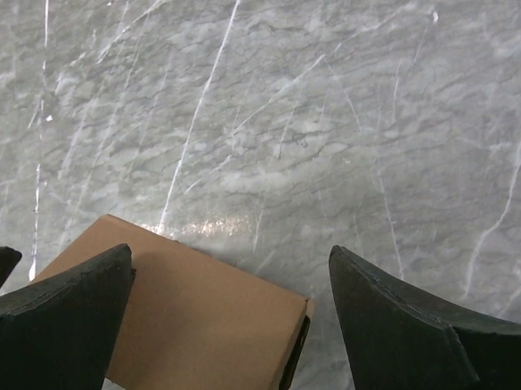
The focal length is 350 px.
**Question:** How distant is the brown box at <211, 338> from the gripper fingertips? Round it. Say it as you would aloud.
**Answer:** Three centimetres

